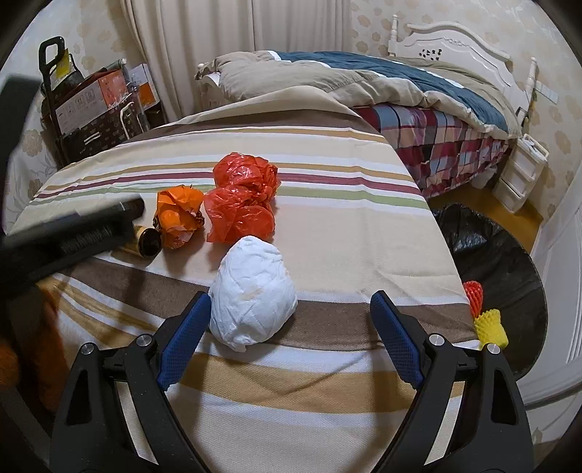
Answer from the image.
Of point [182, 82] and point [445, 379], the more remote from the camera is point [182, 82].
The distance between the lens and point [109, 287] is 13 centimetres.
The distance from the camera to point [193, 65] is 127 centimetres.
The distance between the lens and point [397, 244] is 15 centimetres.
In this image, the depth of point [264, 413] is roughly 8 centimetres.
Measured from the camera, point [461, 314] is 11 centimetres away.
